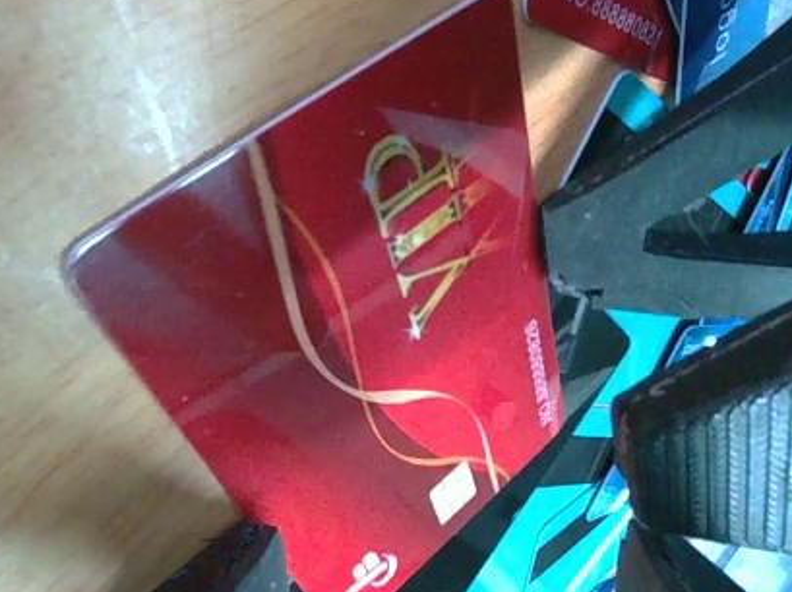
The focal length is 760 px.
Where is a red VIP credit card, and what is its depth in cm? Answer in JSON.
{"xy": [339, 341], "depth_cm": 8.9}
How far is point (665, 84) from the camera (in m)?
0.117
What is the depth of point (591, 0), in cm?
9.5
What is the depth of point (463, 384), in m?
0.113
